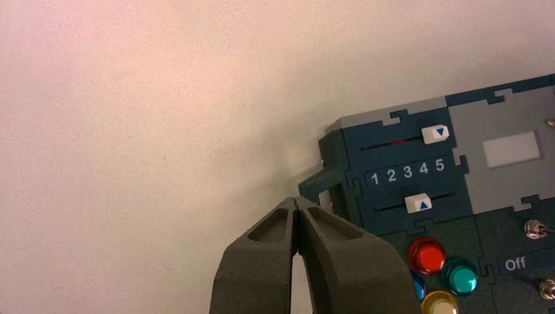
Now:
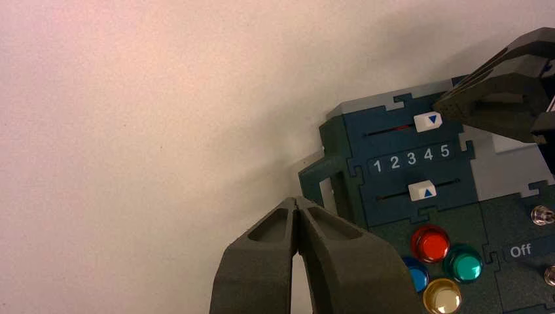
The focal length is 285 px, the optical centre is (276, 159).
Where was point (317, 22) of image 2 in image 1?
[317, 41]
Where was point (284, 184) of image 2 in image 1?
[284, 196]
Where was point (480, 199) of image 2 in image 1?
[474, 212]
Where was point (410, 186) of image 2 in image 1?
[407, 199]
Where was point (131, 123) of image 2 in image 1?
[136, 135]
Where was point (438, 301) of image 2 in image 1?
[435, 313]
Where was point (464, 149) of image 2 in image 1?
[458, 163]
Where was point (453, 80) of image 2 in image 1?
[446, 97]
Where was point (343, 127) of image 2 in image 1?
[342, 141]
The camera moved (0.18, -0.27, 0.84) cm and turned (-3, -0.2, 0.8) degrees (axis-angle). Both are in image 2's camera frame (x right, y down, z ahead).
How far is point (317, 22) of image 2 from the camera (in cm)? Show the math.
Same point in image 1: (317, 41)
Lens distortion: small
Corrected for the turn = (317, 41) rotated by (3, 0.2, -0.8) degrees = (317, 22)
Disparity in x = 317 - 317 = 0 px, too small to triangulate
Estimated depth ≈ 32.6 cm
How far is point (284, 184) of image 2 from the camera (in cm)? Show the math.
Same point in image 1: (284, 196)
Lens distortion: small
Corrected for the turn = (284, 196) rotated by (3, 0.2, -0.8) degrees = (285, 181)
Disparity in y = 181 - 184 = -3 px, too small to triangulate
Estimated depth ≈ 32.7 cm
